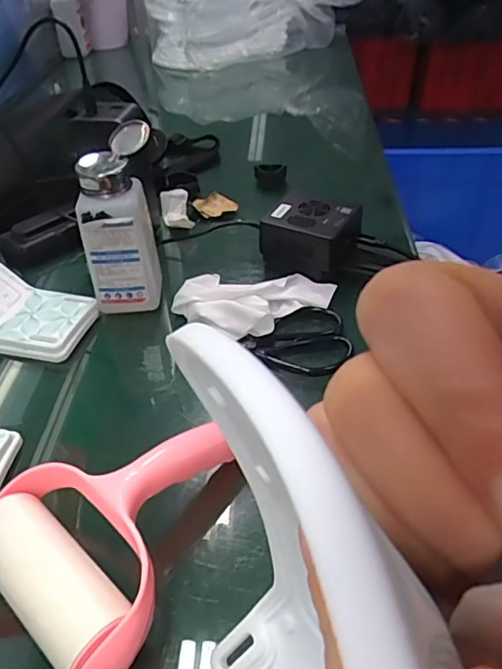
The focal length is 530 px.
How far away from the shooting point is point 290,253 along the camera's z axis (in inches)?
19.71

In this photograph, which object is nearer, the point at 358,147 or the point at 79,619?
the point at 79,619

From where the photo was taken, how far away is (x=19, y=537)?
0.27 m

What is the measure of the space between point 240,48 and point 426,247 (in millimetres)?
544

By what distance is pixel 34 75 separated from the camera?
1.20m

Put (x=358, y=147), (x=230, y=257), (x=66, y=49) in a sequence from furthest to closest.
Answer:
(x=358, y=147) > (x=66, y=49) > (x=230, y=257)

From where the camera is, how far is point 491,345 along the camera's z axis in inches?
3.14

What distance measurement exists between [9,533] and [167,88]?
1059mm

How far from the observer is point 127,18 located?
1214 millimetres

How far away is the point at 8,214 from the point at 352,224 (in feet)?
1.31

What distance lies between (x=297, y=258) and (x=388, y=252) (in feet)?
0.29

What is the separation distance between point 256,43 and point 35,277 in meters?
0.77

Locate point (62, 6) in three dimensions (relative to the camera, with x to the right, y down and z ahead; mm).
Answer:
(-362, -628, 1057)

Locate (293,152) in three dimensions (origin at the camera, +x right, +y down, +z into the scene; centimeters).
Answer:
(10.1, -42.6, 127.3)

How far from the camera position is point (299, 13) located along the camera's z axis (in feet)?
3.58

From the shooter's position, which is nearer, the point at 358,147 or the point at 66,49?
the point at 66,49

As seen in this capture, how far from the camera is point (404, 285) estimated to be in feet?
0.28

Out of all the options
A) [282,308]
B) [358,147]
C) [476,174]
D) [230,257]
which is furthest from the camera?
[358,147]

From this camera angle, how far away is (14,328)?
1.474 feet

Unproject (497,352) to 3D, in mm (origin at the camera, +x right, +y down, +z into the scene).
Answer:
(37, 3, 79)

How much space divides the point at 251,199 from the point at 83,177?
274 mm

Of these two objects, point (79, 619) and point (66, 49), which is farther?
point (66, 49)

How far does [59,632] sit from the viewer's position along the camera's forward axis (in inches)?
9.27
